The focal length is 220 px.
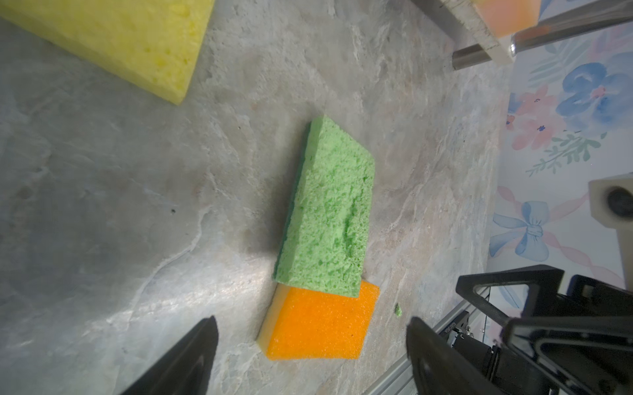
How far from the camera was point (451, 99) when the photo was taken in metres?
0.333

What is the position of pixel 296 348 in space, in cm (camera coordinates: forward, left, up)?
(17.1, 1.1, -10.5)

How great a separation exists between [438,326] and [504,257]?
365 mm

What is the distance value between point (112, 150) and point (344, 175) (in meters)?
0.139

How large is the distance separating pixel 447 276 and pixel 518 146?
1.418 ft

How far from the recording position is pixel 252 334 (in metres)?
0.167

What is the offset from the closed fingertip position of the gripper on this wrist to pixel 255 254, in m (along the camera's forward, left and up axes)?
(0.067, 0.040, 0.016)

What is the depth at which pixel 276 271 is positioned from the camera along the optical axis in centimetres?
14.6

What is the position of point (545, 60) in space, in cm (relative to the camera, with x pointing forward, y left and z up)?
(54.1, -57.2, 32.7)

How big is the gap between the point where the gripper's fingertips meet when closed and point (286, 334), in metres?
0.082

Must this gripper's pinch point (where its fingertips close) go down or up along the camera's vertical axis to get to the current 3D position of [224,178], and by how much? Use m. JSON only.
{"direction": "up", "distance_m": 0.065}

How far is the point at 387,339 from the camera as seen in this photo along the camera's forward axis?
0.984ft

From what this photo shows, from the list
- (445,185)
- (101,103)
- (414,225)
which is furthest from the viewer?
(445,185)

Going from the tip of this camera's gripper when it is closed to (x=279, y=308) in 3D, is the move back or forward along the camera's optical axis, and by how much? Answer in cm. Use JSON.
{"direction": "forward", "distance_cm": 7.2}

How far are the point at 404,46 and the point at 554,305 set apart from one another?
270mm

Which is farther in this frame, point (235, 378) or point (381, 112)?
point (381, 112)

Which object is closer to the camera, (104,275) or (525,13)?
(104,275)

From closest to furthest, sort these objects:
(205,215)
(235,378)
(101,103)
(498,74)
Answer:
(101,103), (205,215), (235,378), (498,74)

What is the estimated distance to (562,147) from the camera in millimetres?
526

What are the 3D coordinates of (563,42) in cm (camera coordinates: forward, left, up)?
(51.8, -58.9, 35.1)

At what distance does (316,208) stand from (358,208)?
4.7 cm

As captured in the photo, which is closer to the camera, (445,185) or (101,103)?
(101,103)

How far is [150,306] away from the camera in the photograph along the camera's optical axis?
4.86 inches

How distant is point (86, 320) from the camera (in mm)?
108

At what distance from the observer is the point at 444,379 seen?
2.67 inches

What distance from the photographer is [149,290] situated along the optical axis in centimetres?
12.3

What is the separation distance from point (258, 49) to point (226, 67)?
26mm
